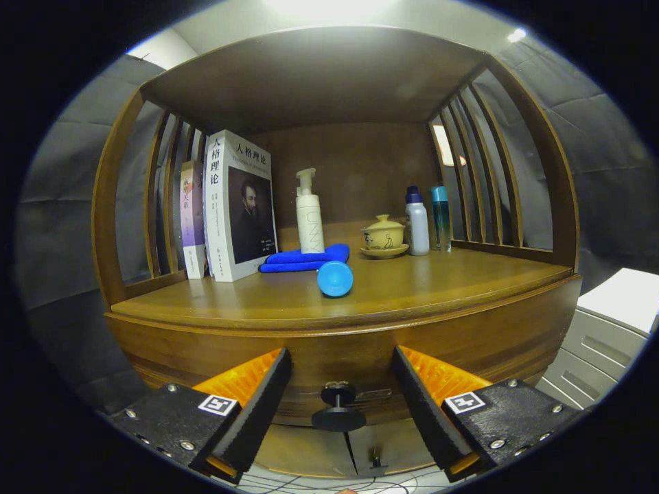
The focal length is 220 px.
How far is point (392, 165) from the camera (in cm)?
47.9
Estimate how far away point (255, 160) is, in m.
0.364
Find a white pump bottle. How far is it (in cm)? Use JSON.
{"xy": [307, 200], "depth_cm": 38.5}
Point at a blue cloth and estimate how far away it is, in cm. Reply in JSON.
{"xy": [285, 261], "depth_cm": 35.3}
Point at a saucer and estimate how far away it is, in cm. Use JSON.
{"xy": [377, 252], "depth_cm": 37.7}
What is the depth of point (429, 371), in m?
0.104
